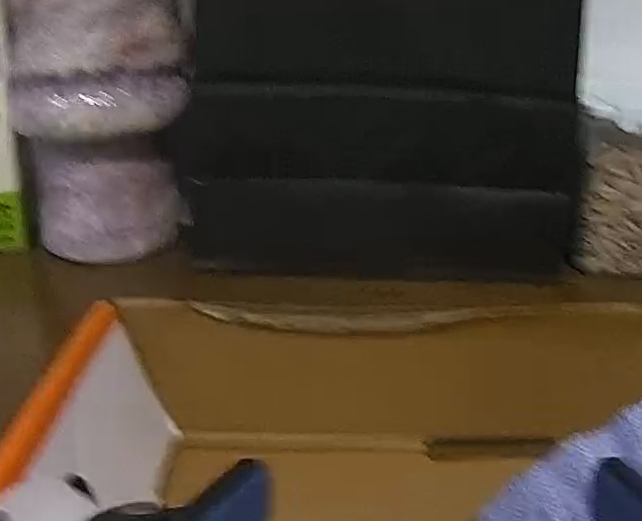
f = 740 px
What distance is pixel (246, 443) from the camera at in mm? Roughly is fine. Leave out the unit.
314
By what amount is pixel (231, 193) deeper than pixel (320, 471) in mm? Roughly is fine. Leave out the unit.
190
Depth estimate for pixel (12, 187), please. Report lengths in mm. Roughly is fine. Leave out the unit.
532
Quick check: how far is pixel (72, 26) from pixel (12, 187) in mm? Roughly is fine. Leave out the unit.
146
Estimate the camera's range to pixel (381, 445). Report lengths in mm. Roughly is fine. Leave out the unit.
312
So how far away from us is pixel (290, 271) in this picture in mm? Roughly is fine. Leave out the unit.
501
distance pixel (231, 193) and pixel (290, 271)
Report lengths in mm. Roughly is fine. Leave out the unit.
66
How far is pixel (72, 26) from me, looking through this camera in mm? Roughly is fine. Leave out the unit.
448
